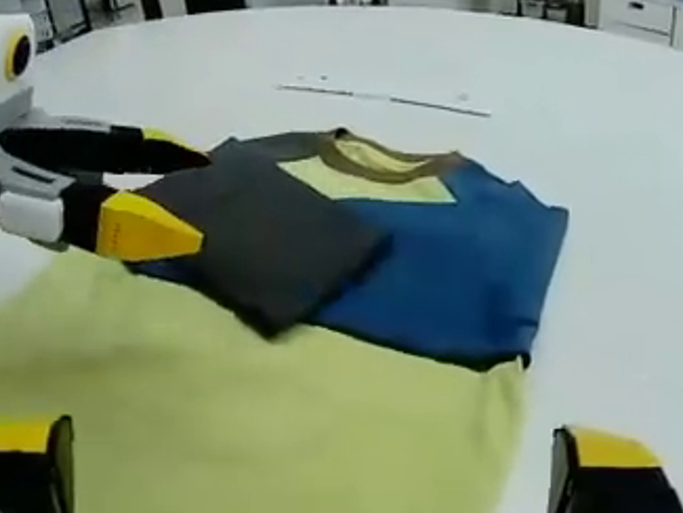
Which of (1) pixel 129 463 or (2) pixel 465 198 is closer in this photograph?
(1) pixel 129 463

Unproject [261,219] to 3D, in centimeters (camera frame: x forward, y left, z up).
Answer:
(33.1, 6.0, 2.7)

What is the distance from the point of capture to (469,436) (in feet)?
0.633

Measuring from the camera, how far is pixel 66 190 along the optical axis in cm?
16.2

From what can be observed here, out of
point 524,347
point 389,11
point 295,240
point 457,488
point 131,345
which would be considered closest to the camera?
point 457,488

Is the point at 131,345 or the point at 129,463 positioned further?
the point at 131,345

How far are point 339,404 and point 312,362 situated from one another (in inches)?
1.21

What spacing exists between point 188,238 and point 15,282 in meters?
0.236

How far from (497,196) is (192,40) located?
35.36 inches

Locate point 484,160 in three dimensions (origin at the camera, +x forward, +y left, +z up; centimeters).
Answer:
(38.4, -13.1, 8.5)

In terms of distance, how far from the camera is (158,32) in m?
1.150

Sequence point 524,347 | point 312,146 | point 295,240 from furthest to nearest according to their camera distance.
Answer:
point 312,146 → point 295,240 → point 524,347

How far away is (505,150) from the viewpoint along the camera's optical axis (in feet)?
1.297

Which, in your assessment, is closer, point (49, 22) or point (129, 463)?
point (129, 463)

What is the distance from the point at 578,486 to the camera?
7.7 cm

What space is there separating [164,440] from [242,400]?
0.046 metres

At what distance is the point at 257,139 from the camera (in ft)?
1.456

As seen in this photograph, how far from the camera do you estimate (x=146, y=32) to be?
1206 millimetres

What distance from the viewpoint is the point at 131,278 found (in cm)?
29.5

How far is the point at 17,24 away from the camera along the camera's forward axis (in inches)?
6.29

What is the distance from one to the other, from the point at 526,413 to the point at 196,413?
0.167 meters

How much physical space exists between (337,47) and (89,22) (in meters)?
5.708

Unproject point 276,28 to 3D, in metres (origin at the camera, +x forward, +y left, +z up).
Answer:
(0.912, 0.143, 0.520)
